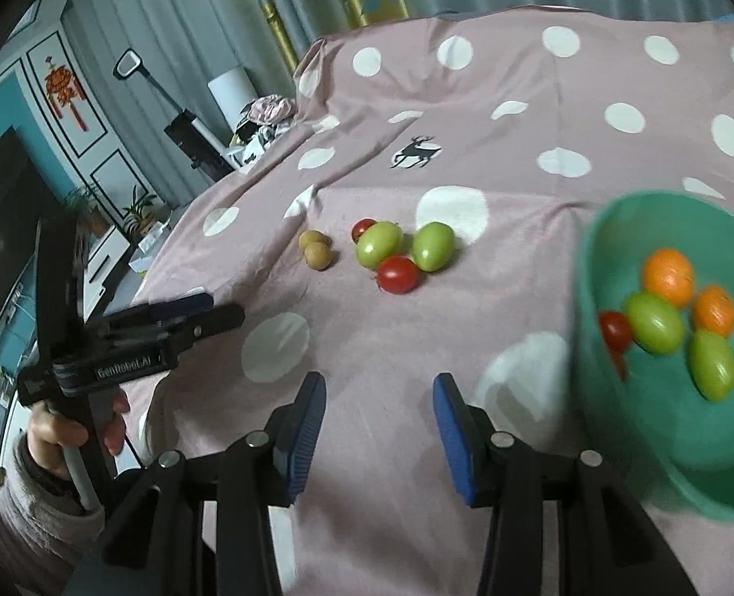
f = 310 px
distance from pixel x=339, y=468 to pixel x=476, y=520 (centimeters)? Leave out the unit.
9.1
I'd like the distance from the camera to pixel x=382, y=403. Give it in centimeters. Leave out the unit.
19.0
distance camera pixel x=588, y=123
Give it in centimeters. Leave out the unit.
31.0
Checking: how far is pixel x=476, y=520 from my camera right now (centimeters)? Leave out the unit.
10.8
